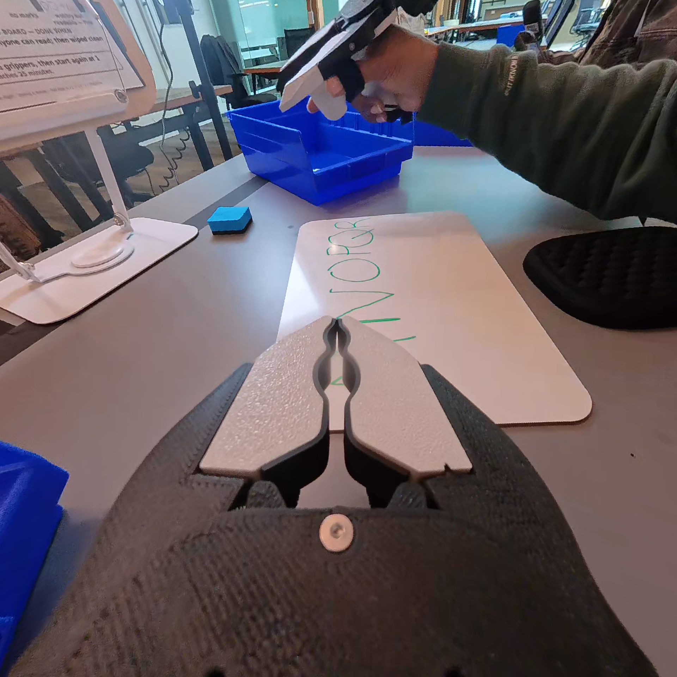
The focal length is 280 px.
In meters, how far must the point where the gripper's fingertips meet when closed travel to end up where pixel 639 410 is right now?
0.21

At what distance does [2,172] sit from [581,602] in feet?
6.09

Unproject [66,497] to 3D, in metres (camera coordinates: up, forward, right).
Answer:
(-0.101, 0.180, -0.173)

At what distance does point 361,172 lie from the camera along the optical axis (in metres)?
0.46

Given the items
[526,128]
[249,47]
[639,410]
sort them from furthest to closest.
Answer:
[249,47]
[526,128]
[639,410]

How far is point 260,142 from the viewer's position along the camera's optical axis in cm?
49.1

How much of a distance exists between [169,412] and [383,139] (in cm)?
55.4

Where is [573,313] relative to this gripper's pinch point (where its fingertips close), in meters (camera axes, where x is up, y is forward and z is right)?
(0.012, 0.102, 0.204)

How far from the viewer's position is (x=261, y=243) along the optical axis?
38.6 centimetres

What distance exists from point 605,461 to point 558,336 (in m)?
0.10

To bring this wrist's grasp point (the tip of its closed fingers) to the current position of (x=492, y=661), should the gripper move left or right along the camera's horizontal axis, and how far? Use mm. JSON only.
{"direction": "right", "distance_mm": 21}

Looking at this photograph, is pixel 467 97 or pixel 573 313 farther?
pixel 467 97

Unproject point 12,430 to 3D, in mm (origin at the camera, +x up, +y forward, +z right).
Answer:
(-70, 217, -249)

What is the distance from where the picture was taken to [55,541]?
0.537 ft

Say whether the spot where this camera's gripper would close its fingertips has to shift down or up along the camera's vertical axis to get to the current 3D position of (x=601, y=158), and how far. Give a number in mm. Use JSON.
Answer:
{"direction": "up", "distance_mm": 177}

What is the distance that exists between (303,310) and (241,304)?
0.231 feet

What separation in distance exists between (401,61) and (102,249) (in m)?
0.43

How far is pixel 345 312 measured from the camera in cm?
27.6

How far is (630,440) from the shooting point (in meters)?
0.17

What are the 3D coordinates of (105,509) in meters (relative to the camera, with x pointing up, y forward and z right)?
(-0.104, 0.173, -0.142)

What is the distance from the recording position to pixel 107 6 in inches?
12.30

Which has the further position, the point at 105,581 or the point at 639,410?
the point at 639,410

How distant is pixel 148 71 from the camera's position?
34.8 centimetres

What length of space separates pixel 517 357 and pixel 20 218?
2.09m

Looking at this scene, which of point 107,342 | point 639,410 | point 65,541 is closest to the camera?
point 65,541

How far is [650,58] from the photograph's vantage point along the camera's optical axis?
23.21 inches
